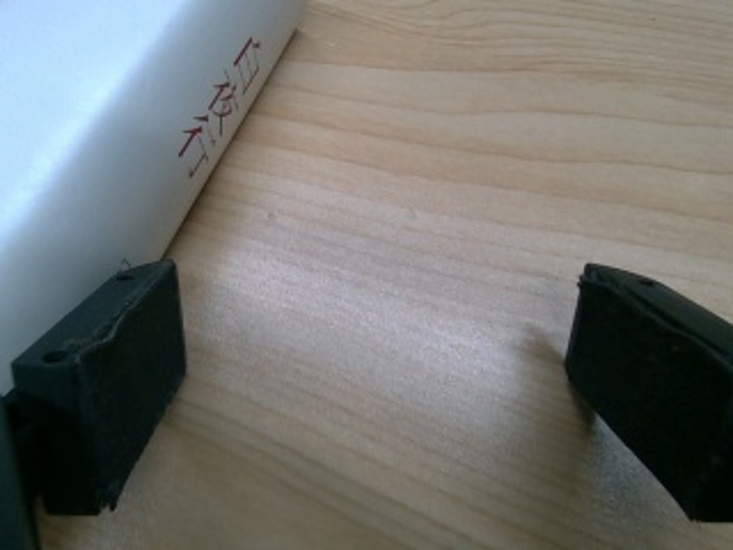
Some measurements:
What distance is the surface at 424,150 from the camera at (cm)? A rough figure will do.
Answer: 13 centimeters.
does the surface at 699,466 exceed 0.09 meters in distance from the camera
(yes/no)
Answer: No.
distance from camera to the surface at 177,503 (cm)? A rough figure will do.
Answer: 9 centimeters.
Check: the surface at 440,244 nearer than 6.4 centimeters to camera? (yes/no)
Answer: No.
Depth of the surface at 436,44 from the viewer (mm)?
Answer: 150 millimeters.
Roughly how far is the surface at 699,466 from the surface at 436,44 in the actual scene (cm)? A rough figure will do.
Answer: 13 centimeters.
